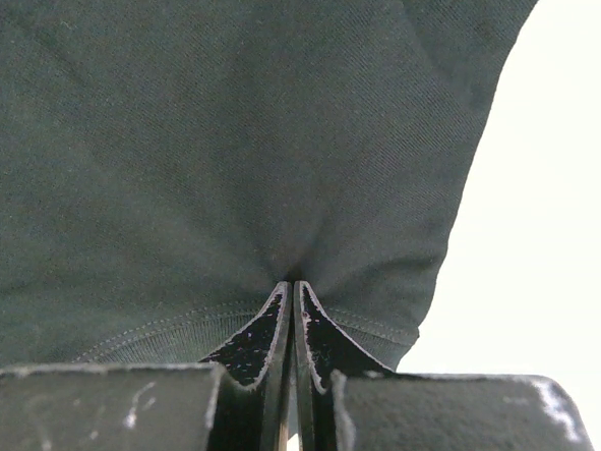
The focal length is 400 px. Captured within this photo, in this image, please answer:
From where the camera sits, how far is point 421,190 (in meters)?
0.138

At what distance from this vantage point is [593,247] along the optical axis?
0.609 ft

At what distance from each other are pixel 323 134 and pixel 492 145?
0.066 meters

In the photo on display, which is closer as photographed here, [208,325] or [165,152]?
[165,152]

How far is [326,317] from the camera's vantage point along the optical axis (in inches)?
4.16

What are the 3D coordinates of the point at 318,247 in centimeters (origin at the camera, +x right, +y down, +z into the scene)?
(0.6, 0.8, 14.0)

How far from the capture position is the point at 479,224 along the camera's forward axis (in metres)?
0.160

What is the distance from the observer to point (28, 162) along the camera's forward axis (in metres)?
0.112

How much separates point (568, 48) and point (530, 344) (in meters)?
0.151

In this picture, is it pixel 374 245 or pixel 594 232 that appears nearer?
pixel 374 245

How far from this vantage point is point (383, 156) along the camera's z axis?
5.04 inches

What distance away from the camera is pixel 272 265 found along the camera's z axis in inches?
5.51

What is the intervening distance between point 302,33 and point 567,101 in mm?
102

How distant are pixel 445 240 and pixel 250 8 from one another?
107 mm

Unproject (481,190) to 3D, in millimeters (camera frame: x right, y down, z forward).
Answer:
(69, -13, 152)

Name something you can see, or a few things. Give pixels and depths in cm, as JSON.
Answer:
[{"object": "stitched hem", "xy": [244, 312], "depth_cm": 14.5}]

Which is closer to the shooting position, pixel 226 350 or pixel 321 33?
pixel 226 350

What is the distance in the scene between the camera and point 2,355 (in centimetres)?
13.4
